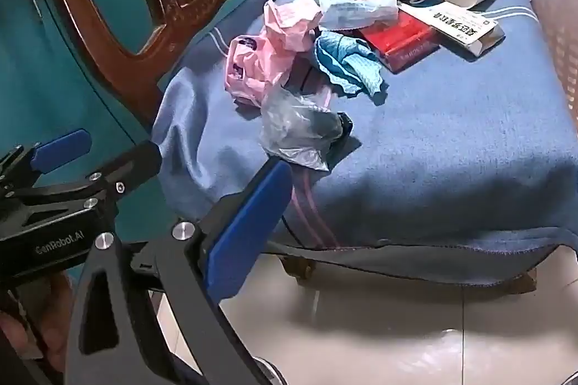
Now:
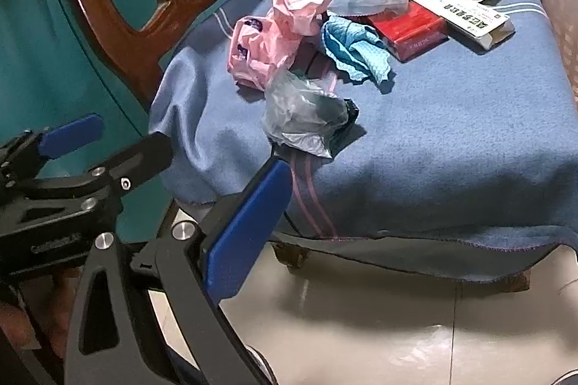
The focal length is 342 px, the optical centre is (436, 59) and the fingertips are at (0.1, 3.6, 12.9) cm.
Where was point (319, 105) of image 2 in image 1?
[314, 120]
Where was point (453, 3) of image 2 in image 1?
[442, 11]
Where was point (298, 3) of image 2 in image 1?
[290, 20]
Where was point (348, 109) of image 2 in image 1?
[342, 122]
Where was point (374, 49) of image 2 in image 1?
[366, 62]
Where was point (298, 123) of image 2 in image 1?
[294, 138]
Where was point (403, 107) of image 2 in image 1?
[396, 118]
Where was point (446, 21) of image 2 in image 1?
[436, 30]
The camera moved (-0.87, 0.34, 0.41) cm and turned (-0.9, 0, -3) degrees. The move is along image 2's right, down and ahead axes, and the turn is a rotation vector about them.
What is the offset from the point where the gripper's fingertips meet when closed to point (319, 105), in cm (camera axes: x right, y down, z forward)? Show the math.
In image 1: (314, 120)
Lens distortion: small
With the camera's turn undone = (314, 120) rotated by (0.9, 0, 3) degrees = (311, 108)
Disparity in x = 311 - 319 = -8 px, too small to triangulate
Depth ~ 23.2 cm
Right of the camera ~ -8.3 cm
Down from the camera ~ 3.2 cm
Offset = (right, down, depth) - fingertips = (-8.3, 3.2, 23.2) - (0.1, 3.6, 12.9) = (-8.4, -0.4, 10.3) cm
Would closing now pinch that exact spot? no
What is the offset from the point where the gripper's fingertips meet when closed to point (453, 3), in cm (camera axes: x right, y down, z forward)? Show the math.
In image 1: (442, 11)
Lens distortion: small
With the camera's turn undone = (442, 11) rotated by (0.9, 0, 3) degrees = (445, 6)
Disparity in x = 445 - 453 = -8 px, too small to triangulate
Depth ~ 35.2 cm
Right of the camera = (x - centre x) * depth / focal length = (453 - 436) * 35.2 / 342 = 1.7 cm
Down from the camera = (y - centre y) * depth / focal length = (3 - 59) * 35.2 / 342 = -5.8 cm
Offset = (right, down, depth) - fingertips = (1.7, -5.8, 35.2) - (0.1, 3.6, 12.9) = (1.6, -9.4, 22.3) cm
Would closing now pinch that exact spot? no
